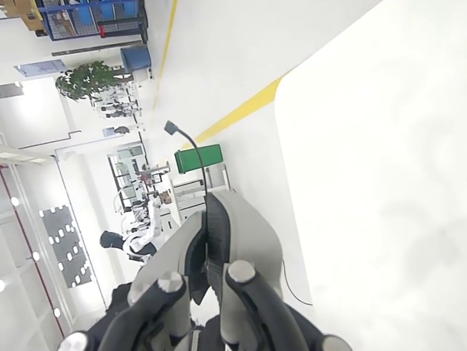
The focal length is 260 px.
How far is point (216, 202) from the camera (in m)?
0.114
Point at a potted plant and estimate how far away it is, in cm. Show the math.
Pixel: (81, 82)
Edges: (61, 92), (114, 69)
Apparent size = √((114 − 61)² + (92 − 69)²) = 58 px
Physical size ≈ 112.2 cm
Depth = focal length × physical size / apparent size = 260 × 112.2 / 58 = 503.0 cm
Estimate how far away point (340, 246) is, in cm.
38.7
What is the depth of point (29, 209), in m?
6.583
